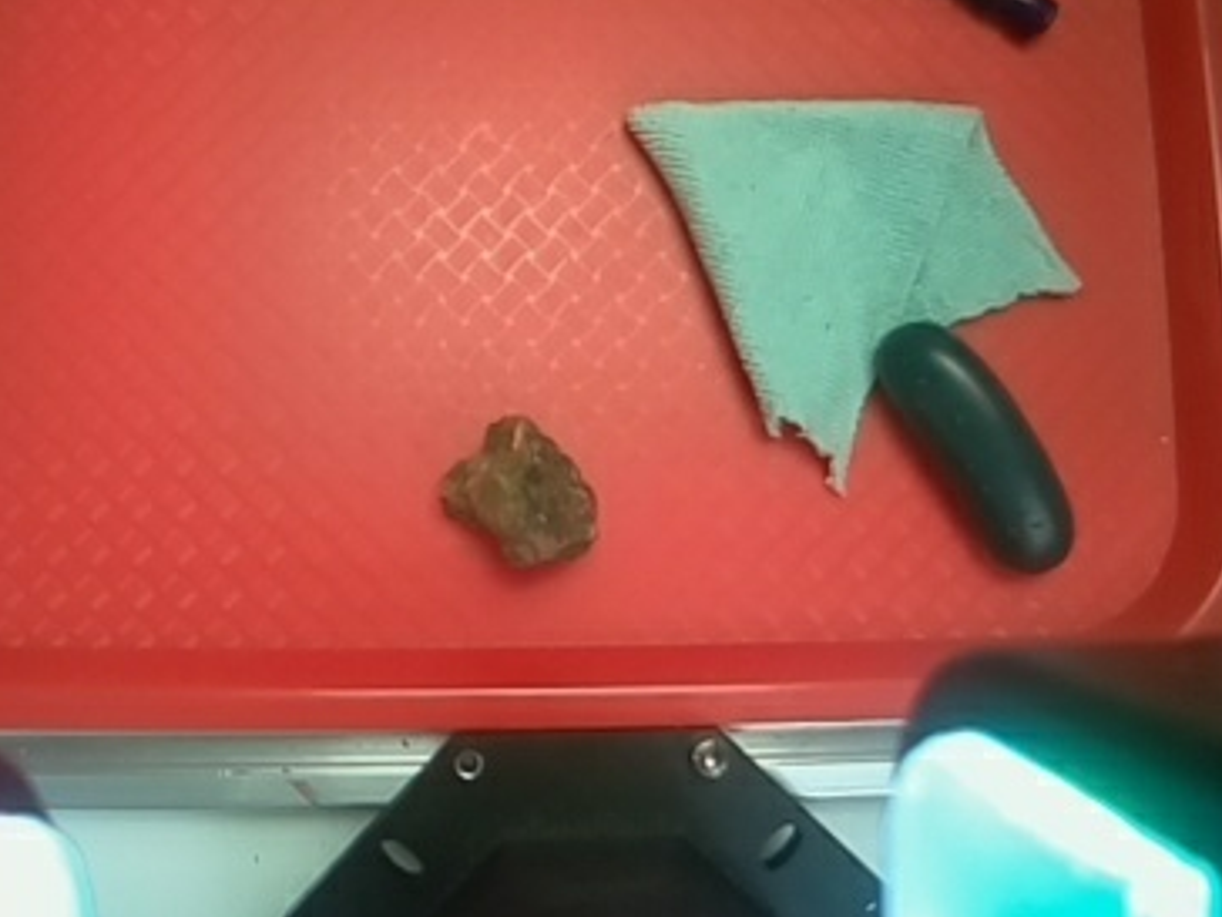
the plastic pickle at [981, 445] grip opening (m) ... 0.026
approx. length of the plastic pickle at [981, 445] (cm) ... 7.1
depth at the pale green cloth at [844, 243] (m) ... 0.288
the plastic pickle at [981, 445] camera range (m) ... 0.275
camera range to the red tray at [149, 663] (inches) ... 11.2
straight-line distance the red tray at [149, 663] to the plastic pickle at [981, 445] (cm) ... 21.9
